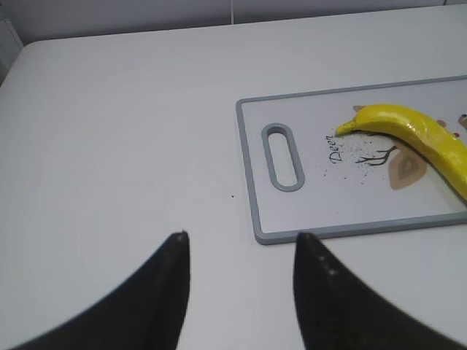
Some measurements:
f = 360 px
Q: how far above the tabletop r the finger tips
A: I'd estimate 0.228 m.
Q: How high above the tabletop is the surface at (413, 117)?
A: Its height is 0.036 m.
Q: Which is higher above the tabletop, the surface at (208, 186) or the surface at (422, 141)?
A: It's the surface at (422, 141).
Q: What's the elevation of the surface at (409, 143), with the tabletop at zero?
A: It's 0.015 m up.
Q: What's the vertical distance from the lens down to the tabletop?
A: The camera is at 0.341 m.
